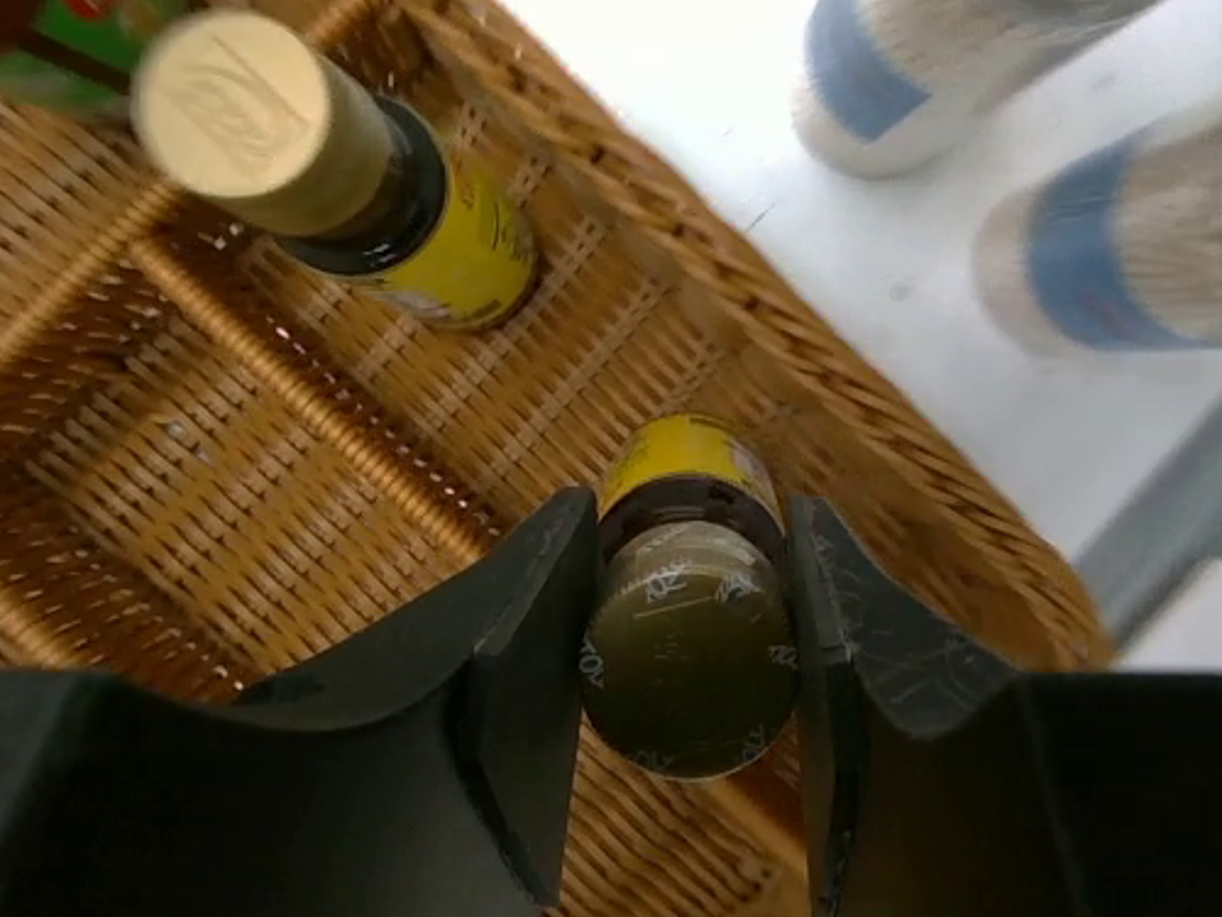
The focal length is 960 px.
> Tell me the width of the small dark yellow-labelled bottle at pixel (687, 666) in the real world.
22 mm
